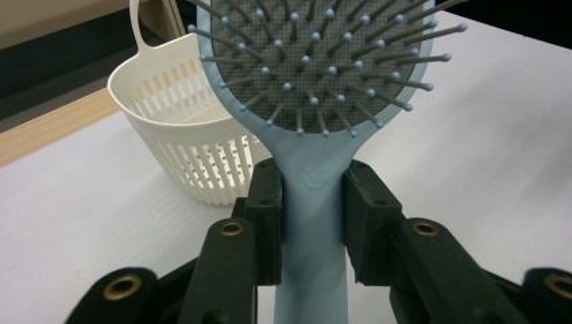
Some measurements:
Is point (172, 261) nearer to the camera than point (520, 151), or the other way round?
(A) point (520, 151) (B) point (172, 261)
(B)

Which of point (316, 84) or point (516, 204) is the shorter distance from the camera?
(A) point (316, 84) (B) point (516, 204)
(A)

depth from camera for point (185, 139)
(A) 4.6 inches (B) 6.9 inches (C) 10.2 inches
(B)

